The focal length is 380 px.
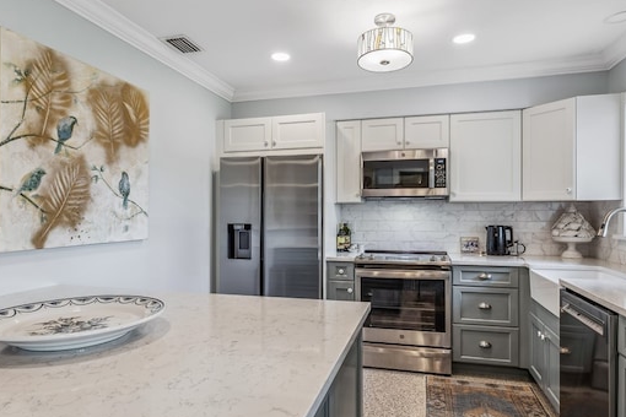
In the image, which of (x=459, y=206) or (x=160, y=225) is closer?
(x=160, y=225)

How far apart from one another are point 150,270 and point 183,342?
186cm

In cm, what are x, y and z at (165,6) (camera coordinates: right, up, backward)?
(-91, 123, -234)

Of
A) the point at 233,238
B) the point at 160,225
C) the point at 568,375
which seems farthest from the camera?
the point at 233,238

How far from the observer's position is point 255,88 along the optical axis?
390 cm

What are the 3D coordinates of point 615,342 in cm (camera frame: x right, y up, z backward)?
(127, -57, -162)

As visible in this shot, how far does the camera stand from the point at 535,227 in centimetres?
351

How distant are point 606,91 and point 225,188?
3313mm

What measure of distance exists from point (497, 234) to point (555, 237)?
439 millimetres

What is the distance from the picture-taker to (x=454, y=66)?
336 centimetres

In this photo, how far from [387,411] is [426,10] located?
257 cm

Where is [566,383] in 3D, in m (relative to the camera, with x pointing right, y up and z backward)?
(1.36, -0.94, -2.06)

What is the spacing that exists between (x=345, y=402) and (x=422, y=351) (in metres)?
2.02

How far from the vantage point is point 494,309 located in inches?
121

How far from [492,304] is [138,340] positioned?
2800mm

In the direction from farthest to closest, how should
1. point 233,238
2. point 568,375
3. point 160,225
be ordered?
point 233,238
point 160,225
point 568,375

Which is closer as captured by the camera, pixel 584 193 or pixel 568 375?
pixel 568 375

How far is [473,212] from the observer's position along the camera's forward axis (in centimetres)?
366

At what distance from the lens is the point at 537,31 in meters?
2.71

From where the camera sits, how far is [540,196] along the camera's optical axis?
320cm

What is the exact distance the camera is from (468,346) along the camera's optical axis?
3111 mm

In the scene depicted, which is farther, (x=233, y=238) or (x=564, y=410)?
(x=233, y=238)

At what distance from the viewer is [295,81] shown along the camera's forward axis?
12.3 ft
